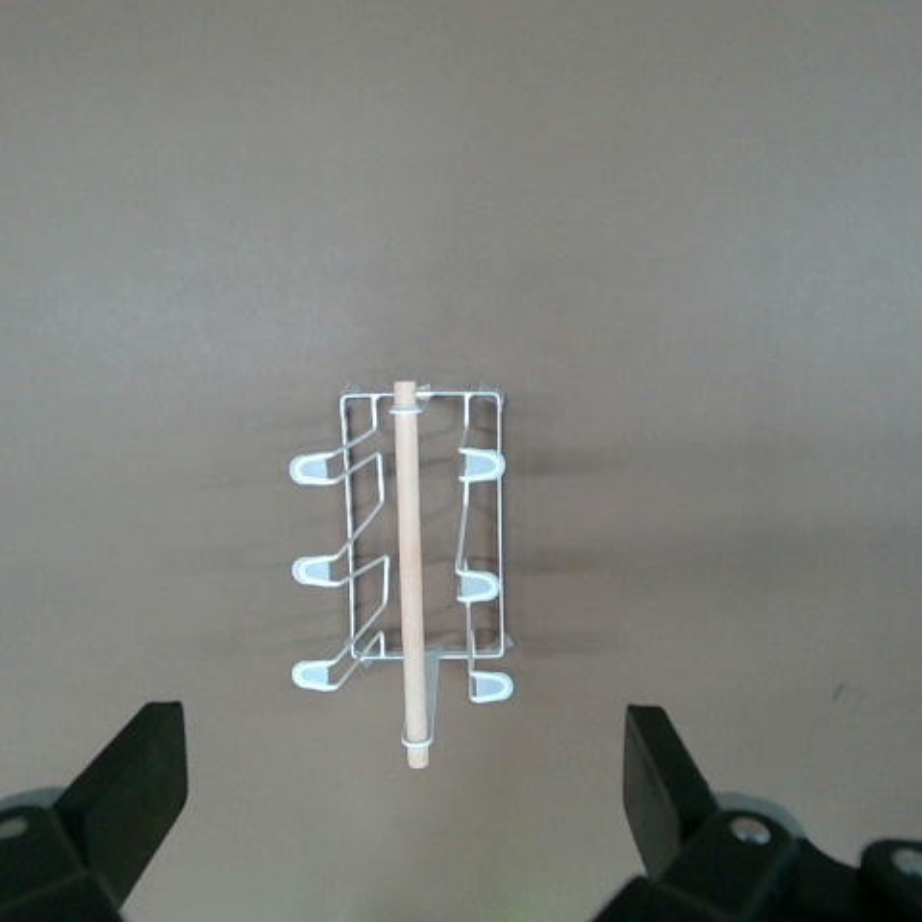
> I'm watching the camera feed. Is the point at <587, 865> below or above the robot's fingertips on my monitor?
Below.
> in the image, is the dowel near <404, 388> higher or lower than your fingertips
Higher.
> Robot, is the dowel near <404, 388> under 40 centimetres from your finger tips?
Yep.
